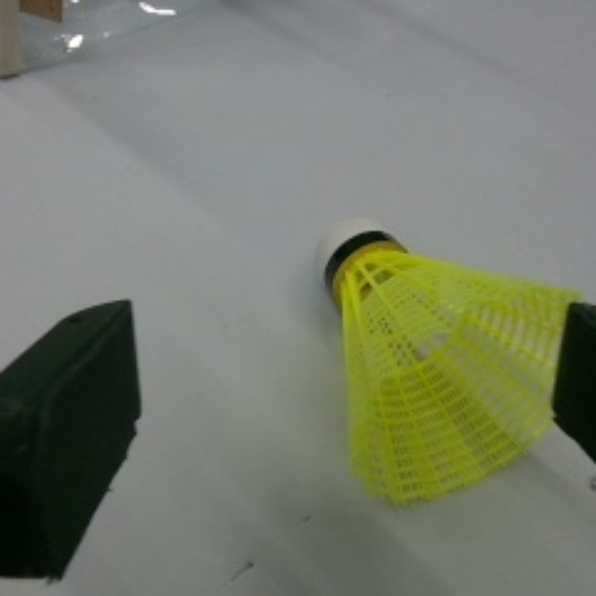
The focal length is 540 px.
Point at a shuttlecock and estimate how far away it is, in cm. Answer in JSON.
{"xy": [435, 373], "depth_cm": 15.7}
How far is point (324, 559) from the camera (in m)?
0.129
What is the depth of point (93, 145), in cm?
21.8
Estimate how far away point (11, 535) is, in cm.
6.4
